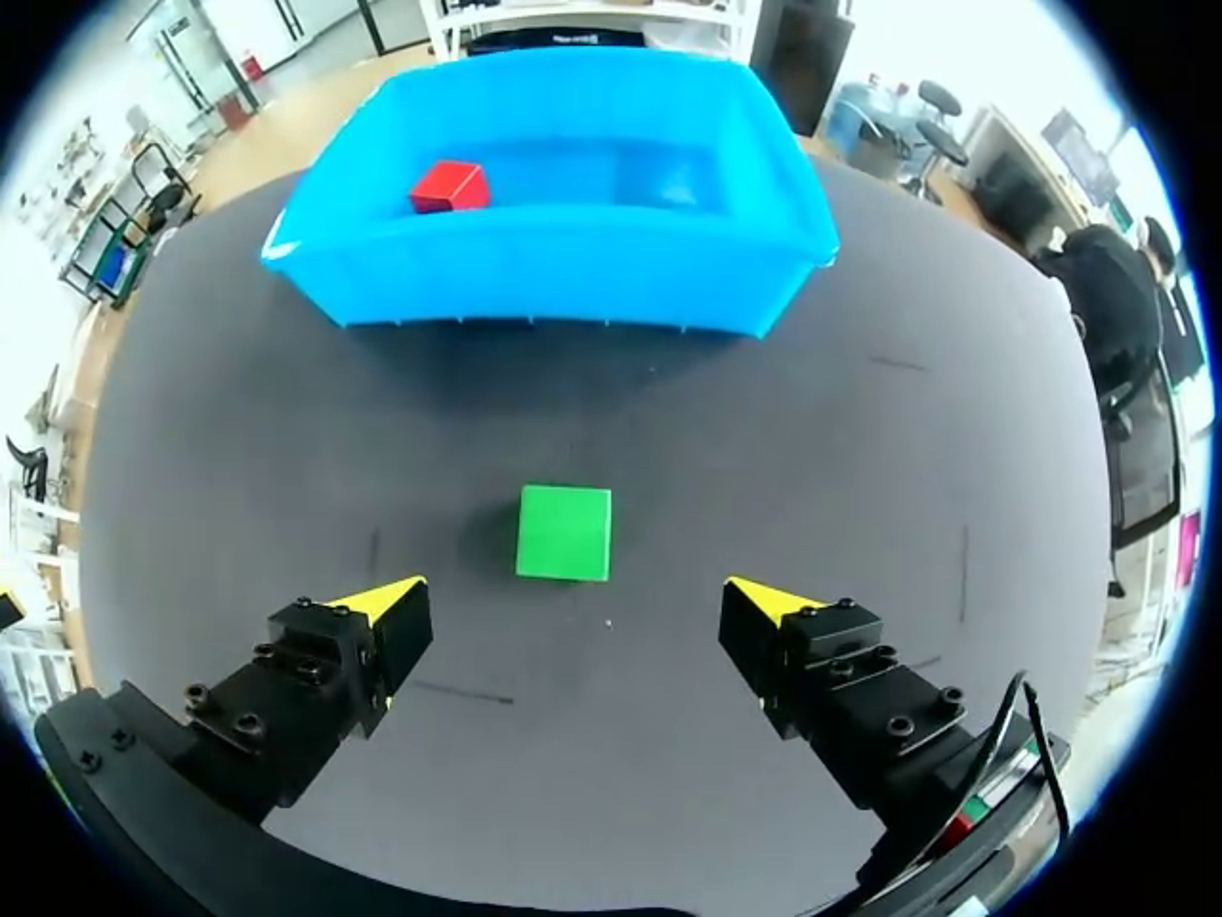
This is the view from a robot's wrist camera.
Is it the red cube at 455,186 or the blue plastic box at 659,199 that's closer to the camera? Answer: red cube
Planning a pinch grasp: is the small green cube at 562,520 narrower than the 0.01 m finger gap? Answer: no
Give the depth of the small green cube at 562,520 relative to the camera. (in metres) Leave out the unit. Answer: 0.130
